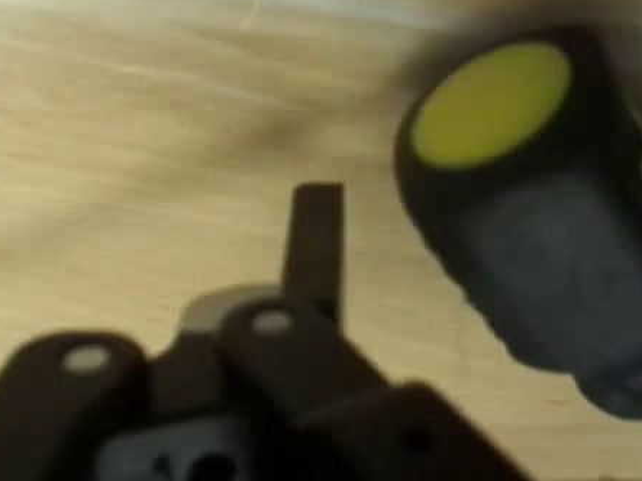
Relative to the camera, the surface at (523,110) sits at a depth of 13.9 centimetres.
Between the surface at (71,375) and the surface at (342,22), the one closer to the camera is the surface at (71,375).
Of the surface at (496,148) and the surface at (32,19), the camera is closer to the surface at (496,148).
